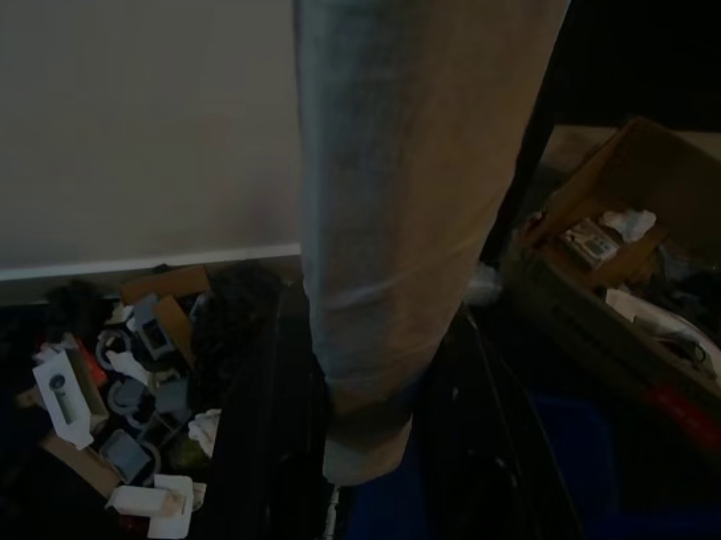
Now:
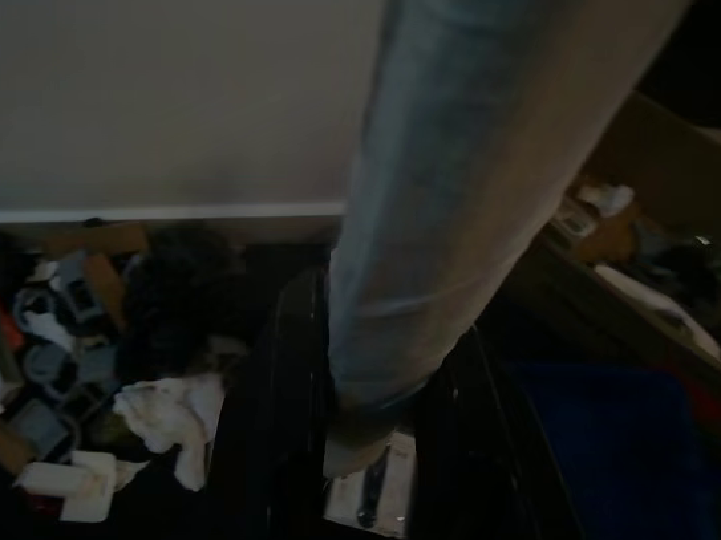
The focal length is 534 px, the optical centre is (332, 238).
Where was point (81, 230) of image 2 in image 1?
[152, 276]
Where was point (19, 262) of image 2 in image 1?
[99, 307]
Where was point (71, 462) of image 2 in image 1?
[153, 485]
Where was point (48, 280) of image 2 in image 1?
[125, 322]
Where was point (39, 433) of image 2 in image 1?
[125, 459]
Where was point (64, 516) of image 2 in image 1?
[151, 534]
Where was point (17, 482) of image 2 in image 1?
[109, 503]
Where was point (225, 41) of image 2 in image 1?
[276, 114]
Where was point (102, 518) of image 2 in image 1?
[184, 534]
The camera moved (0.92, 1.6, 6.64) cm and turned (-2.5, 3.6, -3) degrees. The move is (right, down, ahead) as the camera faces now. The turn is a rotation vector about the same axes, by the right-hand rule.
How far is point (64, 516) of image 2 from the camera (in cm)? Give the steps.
In image 1: (151, 534)
Lens distortion: small
Without the rotation = (151, 534) rotated by (2.5, -3.6, 3) degrees = (103, 500)
Disparity in x = 103 − 64 = 39 px
Pixels from centre = 103 − 332 = -229 px
Depth = (focal length × move right − pixels from centre × move ahead) ÷ disparity = (534 × 0.92 − (-229) × 6.64) ÷ 39 = (491.28 − (-1520.56)) ÷ 39 = 2011.84 ÷ 39 = 51.6 cm
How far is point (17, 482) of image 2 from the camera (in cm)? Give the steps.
In image 1: (109, 503)
Lens distortion: small
Without the rotation = (109, 503) rotated by (2.5, -3.6, 3) degrees = (60, 469)
Disparity in x = 60 − 17 = 43 px
Pixels from centre = 60 − 332 = -272 px
Depth = (focal length × move right − pixels from centre × move ahead) ÷ disparity = (534 × 0.92 − (-272) × 6.64) ÷ 43 = (491.28 − (-1806.08)) ÷ 43 = 2297.36 ÷ 43 = 53.4 cm
